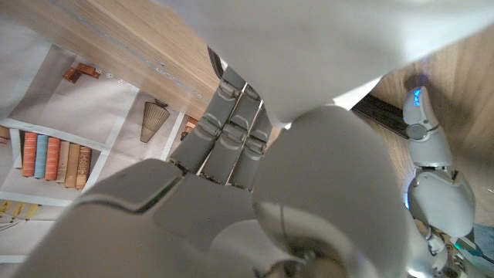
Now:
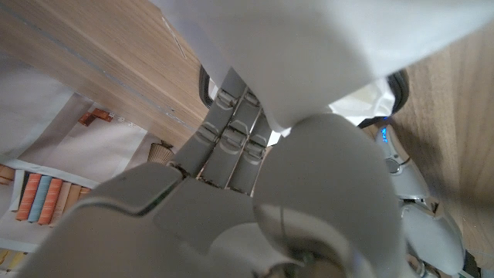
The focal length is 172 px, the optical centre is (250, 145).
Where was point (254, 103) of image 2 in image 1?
moved
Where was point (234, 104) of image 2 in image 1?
moved
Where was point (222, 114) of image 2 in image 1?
moved
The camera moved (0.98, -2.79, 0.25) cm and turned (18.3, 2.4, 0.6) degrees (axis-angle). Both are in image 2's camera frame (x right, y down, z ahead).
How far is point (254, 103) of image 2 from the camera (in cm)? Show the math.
In image 1: it moved, so can't triangulate
Estimated depth ≈ 9.8 cm
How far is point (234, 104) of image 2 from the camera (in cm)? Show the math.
In image 1: it moved, so can't triangulate
Estimated depth ≈ 9.5 cm
